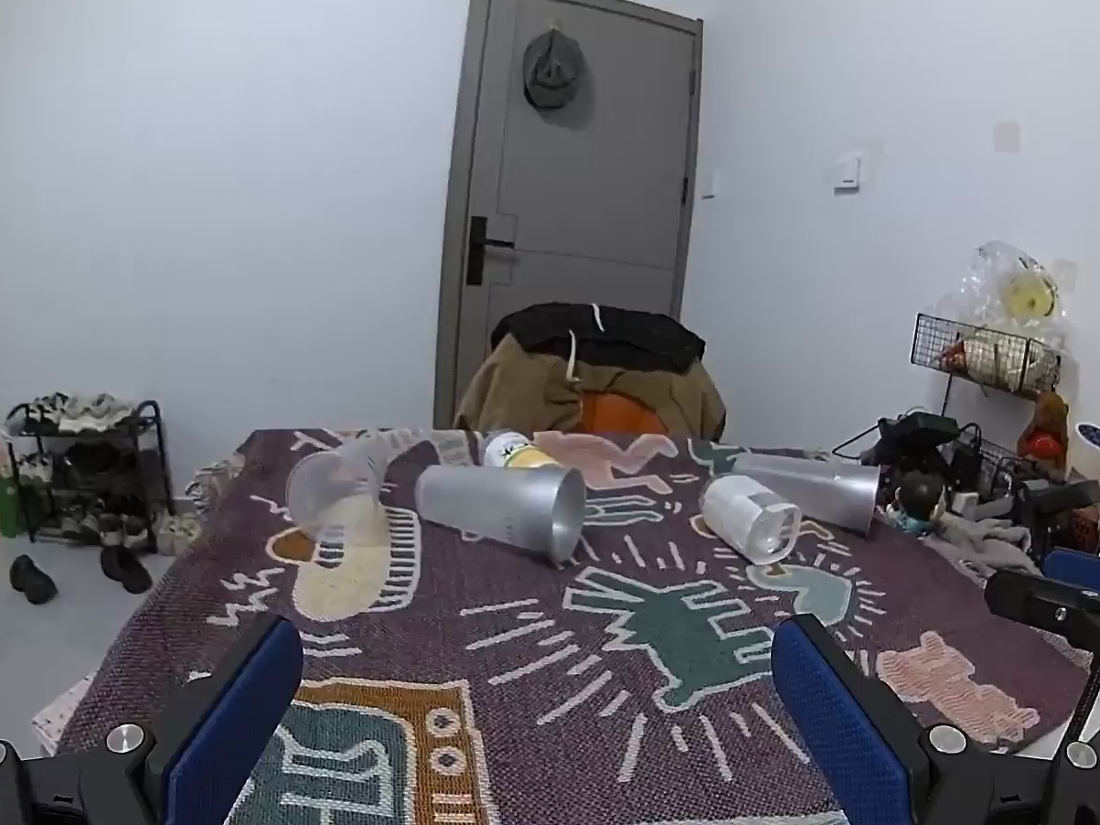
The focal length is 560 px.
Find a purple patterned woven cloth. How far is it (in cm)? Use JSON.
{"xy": [529, 733], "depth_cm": 30.2}
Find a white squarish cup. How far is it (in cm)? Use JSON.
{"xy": [749, 518], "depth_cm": 50.7}
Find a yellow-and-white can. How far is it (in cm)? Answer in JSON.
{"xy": [520, 449], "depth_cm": 60.2}
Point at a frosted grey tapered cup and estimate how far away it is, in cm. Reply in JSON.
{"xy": [507, 504], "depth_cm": 48.9}
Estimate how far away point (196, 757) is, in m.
0.061
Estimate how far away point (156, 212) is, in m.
1.473
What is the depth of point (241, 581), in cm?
40.1
